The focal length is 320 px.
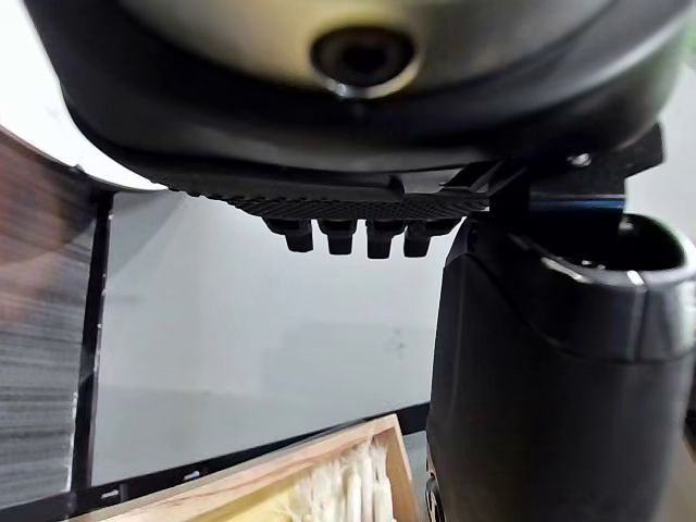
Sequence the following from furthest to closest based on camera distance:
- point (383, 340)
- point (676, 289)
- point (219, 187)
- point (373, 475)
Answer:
point (383, 340)
point (373, 475)
point (219, 187)
point (676, 289)

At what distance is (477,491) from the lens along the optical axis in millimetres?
62

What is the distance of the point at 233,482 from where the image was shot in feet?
0.712

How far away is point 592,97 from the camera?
4.0 centimetres

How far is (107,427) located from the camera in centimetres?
72.2

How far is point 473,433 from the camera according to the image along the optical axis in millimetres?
61

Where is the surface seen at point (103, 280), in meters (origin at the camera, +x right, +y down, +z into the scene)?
(-0.658, 0.004, 0.824)

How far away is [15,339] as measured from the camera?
0.656m

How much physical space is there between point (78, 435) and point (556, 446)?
993 mm

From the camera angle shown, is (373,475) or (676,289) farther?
(373,475)

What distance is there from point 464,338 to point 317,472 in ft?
1.007

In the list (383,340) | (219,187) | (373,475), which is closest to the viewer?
(219,187)

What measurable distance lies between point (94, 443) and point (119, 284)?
0.367 metres

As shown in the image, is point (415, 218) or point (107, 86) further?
point (415, 218)

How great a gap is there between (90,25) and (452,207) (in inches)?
2.55

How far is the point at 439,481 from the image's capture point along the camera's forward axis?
7.9cm

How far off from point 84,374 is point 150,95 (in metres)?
0.976

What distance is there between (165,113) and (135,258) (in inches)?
37.33

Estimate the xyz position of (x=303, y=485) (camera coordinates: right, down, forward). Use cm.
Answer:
(-5.4, 19.1, 29.9)

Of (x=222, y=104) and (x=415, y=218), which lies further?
(x=415, y=218)

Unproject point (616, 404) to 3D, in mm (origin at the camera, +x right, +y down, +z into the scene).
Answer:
(33, 16, 42)

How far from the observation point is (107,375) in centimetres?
75.6

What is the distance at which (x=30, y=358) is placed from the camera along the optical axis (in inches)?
26.45
